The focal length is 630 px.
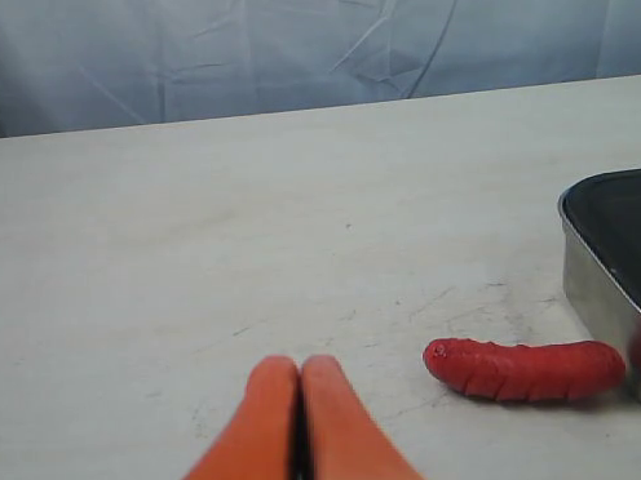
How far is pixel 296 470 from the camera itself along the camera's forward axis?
99mm

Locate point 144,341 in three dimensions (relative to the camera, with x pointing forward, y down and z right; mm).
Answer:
(404, 65, -113)

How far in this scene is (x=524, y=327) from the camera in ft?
1.305

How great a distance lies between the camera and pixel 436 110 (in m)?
0.713

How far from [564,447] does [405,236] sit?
0.207 meters

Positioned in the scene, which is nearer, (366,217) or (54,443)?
(54,443)

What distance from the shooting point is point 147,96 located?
0.794 m

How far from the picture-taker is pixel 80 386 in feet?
1.228

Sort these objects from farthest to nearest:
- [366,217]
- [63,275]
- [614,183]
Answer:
1. [366,217]
2. [63,275]
3. [614,183]

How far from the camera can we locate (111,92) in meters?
0.786

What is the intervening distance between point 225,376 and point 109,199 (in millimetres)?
263

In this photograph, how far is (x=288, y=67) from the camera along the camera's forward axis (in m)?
0.783

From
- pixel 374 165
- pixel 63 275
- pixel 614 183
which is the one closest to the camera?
pixel 614 183

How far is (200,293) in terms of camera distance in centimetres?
44.4

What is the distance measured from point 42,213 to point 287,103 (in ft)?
1.193

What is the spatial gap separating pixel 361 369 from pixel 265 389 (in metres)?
0.280

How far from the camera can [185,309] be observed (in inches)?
16.93

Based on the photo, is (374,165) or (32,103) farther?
(32,103)

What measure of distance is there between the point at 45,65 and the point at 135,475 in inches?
23.49

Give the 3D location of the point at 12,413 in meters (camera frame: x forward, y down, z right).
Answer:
(0.360, 0.099, -0.176)

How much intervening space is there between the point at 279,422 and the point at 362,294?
1.132 ft

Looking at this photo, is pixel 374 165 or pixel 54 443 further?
pixel 374 165

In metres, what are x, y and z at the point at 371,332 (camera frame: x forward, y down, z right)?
(0.401, 0.058, 0.032)
